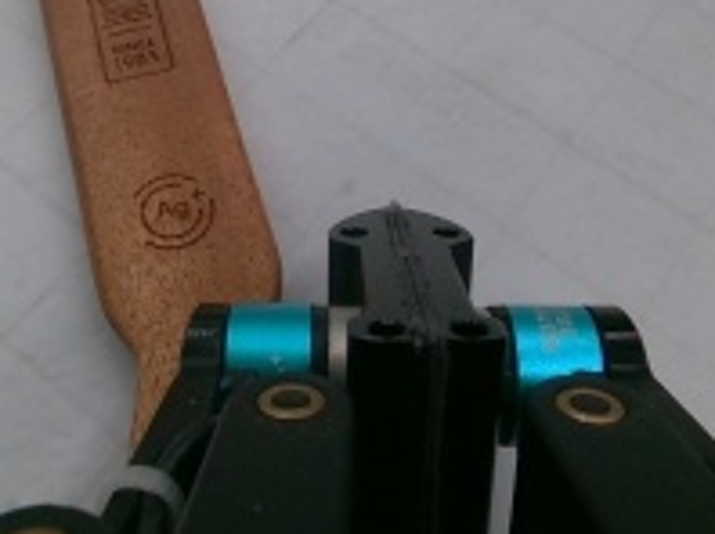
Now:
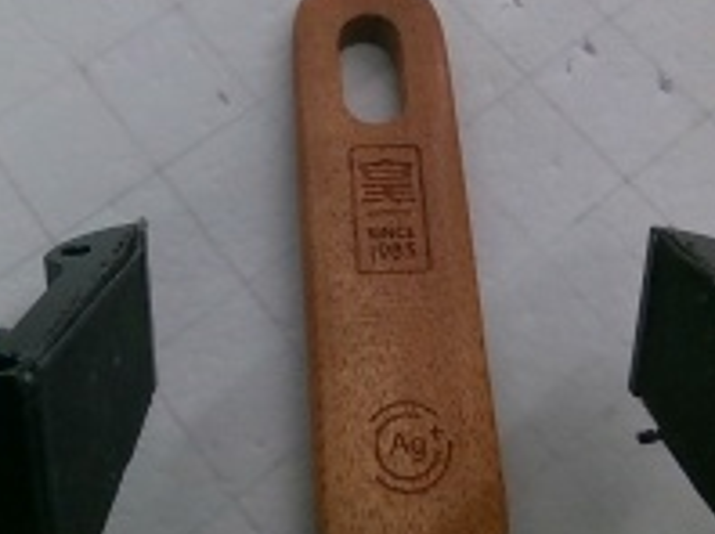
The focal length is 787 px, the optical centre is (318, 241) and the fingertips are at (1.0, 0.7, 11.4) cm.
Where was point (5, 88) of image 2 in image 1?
out of view
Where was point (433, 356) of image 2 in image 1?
[186, 135]
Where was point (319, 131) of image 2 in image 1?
out of view
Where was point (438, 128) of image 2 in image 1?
out of view
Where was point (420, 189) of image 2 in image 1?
[156, 7]
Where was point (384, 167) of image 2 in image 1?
out of view
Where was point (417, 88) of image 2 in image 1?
out of view
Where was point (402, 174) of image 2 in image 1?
out of view
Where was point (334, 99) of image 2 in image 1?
out of view
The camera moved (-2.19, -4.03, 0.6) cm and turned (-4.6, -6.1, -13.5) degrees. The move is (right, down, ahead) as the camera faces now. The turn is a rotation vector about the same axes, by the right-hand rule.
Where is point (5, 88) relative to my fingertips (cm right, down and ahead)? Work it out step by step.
Match in image 1: out of view, so can't triangulate
Depth by eye ≈ 13.0 cm
Right of the camera = (x - centre x) · depth / focal length = (5 - 318) · 13.0 / 787 = -5.2 cm
Down from the camera = (y - centre y) · depth / focal length = (88 - 241) · 13.0 / 787 = -2.5 cm
From the fingertips = (right, down, depth) - fingertips = (-5.2, -2.5, 13.0) - (1.0, 0.7, 11.4) = (-6.2, -3.2, 1.6) cm
Between the fingers? no
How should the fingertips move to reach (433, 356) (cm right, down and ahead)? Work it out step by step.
Match in image 1: (186, 135)
Lens distortion: small
With the camera's turn undone = (186, 135) rotated by (4.6, 6.1, 13.5) degrees = (305, 53)
Disparity in y = 53 - 356 = -303 px
Pixels from centre = 53 - 241 = -188 px
Depth = (focal length · move down - pixels from centre · move ahead) / disparity = (787 · (-4.03) - (-188) · 0.6) / (-303) = (-3171.61 - (-112.8)) / (-303) = -3058.81 / (-303) = 10.1 cm
Right of the camera = (x - centre x) · depth / focal length = (433 - 318) · 10.1 / 787 = 1.5 cm
Down from the camera = (y - centre y) · depth / focal length = (356 - 241) · 10.1 / 787 = 1.5 cm
From the fingertips = (right, down, depth) - fingertips = (1.5, 1.5, 10.1) - (1.0, 0.7, 11.4) = (0.5, 0.8, -1.3) cm
Between the fingers? yes
